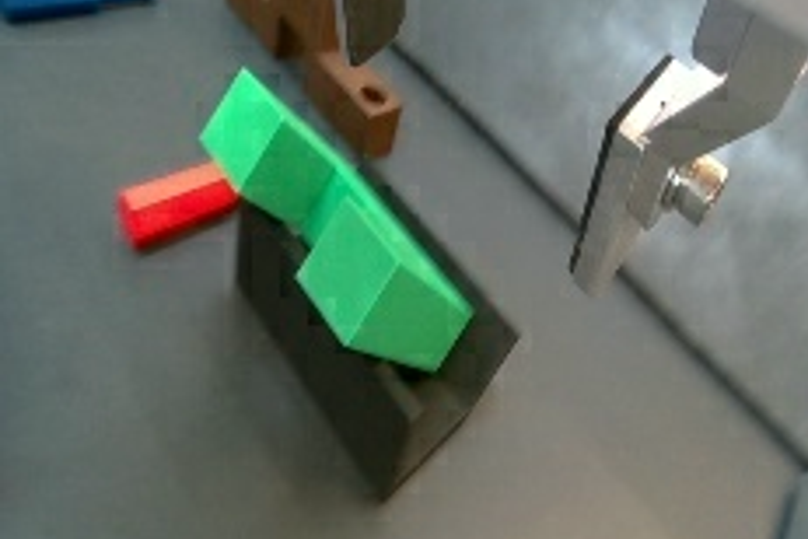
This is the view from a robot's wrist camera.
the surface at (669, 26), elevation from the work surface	0.11 meters.
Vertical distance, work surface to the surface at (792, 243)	0.06 meters.
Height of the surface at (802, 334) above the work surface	0.04 meters.
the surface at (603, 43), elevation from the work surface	0.08 meters.
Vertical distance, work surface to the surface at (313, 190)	0.06 meters.
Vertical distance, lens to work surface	0.22 meters.
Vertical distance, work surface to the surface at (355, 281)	0.08 meters.
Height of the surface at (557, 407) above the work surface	0.00 meters.
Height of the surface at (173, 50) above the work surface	0.00 meters.
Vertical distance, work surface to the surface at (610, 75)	0.07 meters.
